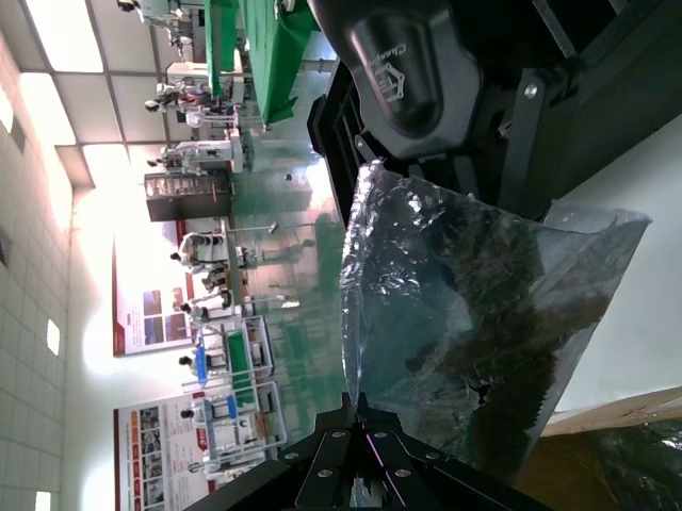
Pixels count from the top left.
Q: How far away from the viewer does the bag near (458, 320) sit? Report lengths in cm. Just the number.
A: 16.4
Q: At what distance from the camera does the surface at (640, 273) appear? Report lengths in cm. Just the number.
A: 38.5
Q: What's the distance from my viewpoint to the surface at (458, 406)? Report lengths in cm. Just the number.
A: 17.0
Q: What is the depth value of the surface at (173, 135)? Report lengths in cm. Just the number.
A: 741.1
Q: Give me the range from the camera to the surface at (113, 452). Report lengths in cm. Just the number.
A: 611.4
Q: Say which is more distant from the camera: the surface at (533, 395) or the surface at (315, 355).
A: surface at (315, 355)
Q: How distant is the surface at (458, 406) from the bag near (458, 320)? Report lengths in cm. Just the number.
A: 3.7
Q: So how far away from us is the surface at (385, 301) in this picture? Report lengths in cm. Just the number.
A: 16.2
